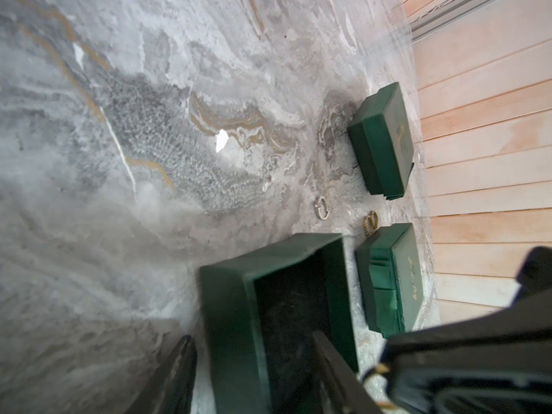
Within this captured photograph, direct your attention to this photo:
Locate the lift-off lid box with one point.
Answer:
[272, 305]

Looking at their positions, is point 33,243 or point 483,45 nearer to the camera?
point 33,243

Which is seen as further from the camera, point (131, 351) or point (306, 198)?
point (306, 198)

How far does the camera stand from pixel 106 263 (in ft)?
0.242

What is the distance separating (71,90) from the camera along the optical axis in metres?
0.071

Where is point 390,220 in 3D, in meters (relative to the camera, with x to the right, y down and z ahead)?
(0.154, 0.018, 0.334)

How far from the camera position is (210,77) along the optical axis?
0.115 metres

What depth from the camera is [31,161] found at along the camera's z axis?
0.061 meters

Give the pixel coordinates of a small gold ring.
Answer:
(380, 368)

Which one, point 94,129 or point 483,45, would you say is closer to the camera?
point 94,129

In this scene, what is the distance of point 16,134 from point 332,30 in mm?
262

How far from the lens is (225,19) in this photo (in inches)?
5.00

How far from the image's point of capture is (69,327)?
0.065 meters

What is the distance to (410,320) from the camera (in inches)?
9.04

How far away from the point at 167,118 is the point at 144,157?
0.80 inches

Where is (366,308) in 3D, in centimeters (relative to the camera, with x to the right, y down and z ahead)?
(8.7, 9.3, 23.6)

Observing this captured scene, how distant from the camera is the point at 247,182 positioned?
5.09 inches

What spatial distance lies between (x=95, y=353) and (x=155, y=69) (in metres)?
0.102
